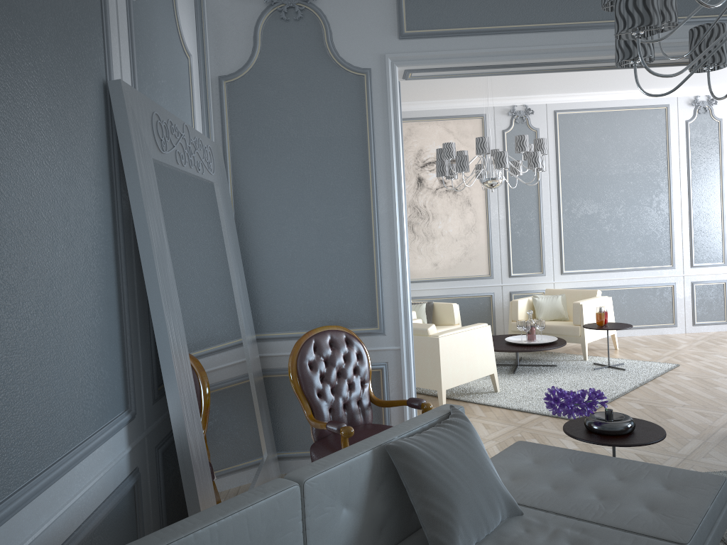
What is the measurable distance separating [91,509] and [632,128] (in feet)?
22.6

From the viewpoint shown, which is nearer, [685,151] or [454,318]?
[454,318]

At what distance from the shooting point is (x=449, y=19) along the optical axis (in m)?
3.39

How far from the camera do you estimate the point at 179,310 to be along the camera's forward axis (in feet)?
6.92

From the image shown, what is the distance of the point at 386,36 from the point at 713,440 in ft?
9.66

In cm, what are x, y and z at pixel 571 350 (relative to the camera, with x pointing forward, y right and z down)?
(648, 214, 92)

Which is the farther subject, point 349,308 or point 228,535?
point 349,308

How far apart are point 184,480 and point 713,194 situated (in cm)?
697

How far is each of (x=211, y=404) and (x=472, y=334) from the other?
278cm

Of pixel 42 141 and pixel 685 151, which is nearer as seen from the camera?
pixel 42 141

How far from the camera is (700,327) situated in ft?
23.4

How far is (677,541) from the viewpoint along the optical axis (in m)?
1.78

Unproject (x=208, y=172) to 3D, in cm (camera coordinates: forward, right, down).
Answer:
(291, -72, -41)

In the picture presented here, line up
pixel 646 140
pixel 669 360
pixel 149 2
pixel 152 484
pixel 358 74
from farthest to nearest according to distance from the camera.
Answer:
pixel 646 140, pixel 669 360, pixel 358 74, pixel 149 2, pixel 152 484

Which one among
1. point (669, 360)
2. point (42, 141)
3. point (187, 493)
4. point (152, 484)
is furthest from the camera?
point (669, 360)

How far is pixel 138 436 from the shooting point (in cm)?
203

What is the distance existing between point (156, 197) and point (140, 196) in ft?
0.53

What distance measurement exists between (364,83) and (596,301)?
12.5 feet

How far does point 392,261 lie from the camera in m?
3.43

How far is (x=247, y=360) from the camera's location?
10.2 feet

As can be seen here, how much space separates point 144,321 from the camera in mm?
2144

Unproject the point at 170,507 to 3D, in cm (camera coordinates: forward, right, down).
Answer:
(231, -71, 90)

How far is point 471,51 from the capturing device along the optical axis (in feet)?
11.1
